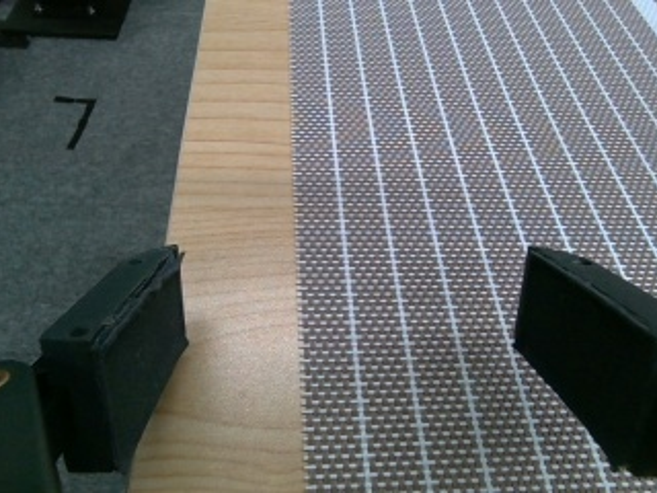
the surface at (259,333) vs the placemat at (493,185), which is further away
the placemat at (493,185)
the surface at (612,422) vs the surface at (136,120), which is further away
the surface at (136,120)
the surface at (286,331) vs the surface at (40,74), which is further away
the surface at (40,74)
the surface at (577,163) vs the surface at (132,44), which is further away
the surface at (132,44)
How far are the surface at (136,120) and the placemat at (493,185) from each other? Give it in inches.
about 40.8 in
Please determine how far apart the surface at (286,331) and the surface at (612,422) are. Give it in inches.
about 2.6 in
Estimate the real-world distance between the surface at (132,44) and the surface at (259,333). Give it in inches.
about 50.2 in
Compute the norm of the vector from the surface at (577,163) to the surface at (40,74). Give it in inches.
about 49.7 in
